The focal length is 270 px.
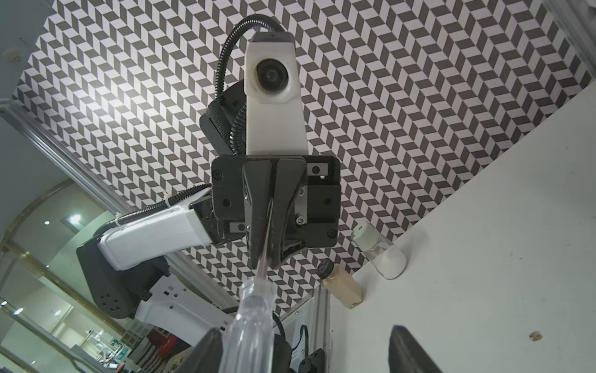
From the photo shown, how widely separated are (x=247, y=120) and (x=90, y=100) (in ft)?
2.210

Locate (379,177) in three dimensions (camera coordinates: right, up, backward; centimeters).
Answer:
(20.0, 2.0, -65.3)

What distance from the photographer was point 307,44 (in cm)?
57.1

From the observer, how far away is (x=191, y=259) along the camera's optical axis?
0.777 metres

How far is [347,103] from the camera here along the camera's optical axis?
0.606 m

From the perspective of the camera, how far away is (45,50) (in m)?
0.626

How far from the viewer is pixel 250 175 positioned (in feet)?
0.610

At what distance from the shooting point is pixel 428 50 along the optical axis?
554mm

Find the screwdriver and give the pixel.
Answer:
(251, 329)

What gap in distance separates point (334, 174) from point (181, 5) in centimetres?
56.4

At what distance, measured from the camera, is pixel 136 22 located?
22.92 inches

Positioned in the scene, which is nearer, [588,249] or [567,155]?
[588,249]

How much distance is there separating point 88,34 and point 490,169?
2.966ft

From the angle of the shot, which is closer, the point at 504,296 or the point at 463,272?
the point at 504,296

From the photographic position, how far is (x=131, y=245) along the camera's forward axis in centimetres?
38.4

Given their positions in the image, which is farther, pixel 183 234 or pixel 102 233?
pixel 102 233

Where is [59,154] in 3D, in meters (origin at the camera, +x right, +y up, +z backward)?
(-0.616, 0.077, -0.685)

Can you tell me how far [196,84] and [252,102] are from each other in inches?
19.45
